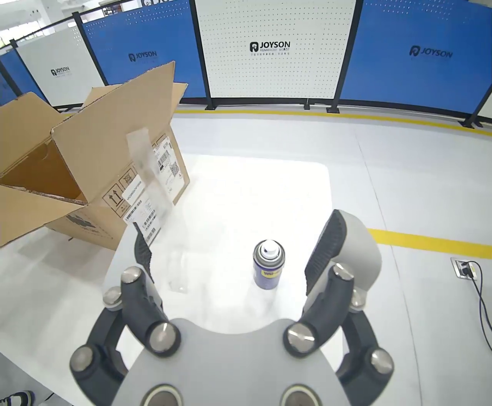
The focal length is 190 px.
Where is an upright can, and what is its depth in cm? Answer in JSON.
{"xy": [269, 265], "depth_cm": 24.6}
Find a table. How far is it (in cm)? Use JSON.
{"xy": [248, 185], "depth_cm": 46.3}
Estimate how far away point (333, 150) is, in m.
1.606
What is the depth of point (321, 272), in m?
0.082
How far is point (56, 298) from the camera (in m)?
0.329
